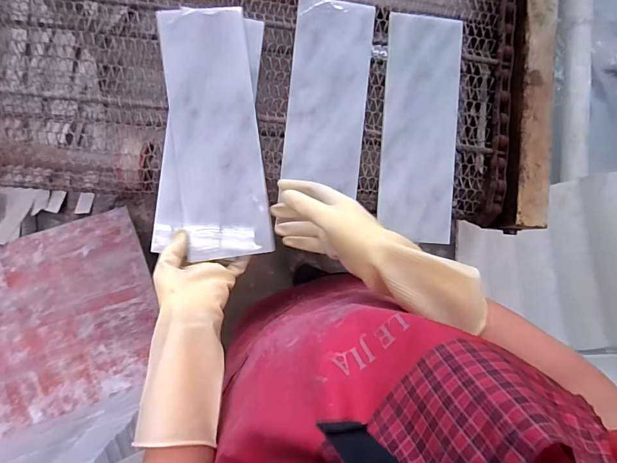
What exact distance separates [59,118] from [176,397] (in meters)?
0.389

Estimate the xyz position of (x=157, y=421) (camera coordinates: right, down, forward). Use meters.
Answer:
(-0.142, 0.178, 0.374)

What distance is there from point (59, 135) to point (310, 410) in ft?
1.559

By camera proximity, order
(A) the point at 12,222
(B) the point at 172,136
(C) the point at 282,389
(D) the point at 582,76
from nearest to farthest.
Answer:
1. (C) the point at 282,389
2. (B) the point at 172,136
3. (A) the point at 12,222
4. (D) the point at 582,76

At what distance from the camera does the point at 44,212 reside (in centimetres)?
124.8

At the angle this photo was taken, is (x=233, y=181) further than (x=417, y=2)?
No

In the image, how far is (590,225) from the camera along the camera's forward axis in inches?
54.90

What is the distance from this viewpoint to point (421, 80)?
0.552m

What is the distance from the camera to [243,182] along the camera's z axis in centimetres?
50.6

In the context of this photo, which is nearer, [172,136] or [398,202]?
[172,136]

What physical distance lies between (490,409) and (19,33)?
0.659 meters

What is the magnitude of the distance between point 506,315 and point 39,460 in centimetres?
87.7

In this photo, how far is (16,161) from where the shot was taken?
1.738ft

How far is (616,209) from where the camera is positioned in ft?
4.426

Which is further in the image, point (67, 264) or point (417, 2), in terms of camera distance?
point (67, 264)

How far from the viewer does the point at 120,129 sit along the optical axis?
0.528 meters

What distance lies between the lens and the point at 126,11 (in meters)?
0.528

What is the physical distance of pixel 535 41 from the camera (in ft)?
1.956

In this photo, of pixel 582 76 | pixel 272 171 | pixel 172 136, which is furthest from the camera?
pixel 582 76

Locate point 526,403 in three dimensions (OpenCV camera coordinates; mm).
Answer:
(105, 83, 188)

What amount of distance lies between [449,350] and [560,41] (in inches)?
74.18

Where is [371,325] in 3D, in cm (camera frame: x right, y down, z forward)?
(5.3, 7.8, 32.8)

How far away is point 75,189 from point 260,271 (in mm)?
752
